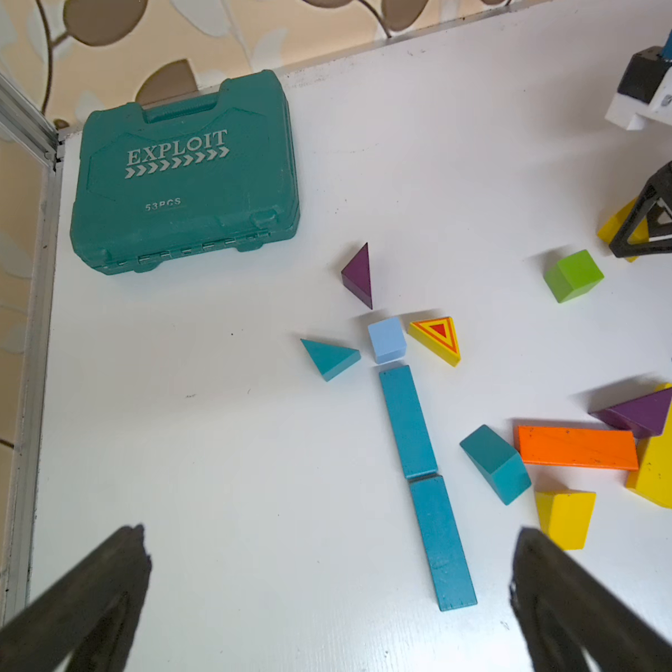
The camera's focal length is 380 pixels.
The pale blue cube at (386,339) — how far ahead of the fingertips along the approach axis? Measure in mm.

Around 241 mm forward.

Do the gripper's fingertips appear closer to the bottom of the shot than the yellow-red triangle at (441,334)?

Yes.

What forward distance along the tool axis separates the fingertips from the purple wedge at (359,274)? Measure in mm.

290 mm in the pointing direction.

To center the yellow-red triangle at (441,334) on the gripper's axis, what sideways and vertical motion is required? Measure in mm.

Aligning the claw with the yellow-red triangle at (441,334) in the end effector's frame takes 101 mm to the right and 65 mm down.

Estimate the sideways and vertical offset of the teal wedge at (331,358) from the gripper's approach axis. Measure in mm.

To center the teal wedge at (331,358) on the tool axis, the gripper moves 2 mm to the right and 86 mm down.

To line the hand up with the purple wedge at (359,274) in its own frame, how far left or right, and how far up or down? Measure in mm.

To center the purple wedge at (359,274) on the tool axis, the gripper moves 29 mm to the right and 28 mm down.

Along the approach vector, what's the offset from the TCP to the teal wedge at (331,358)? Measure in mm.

That'd be 237 mm.

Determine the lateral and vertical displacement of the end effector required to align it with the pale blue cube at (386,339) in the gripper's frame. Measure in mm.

To line the gripper up with the pale blue cube at (386,339) in its own frame, it should move 52 mm to the right and 70 mm down.

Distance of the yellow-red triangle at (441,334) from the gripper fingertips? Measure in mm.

About 268 mm straight-line.

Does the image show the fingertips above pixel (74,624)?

Yes.

